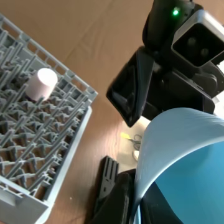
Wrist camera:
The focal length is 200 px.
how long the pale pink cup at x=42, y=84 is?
Around 4.2 in

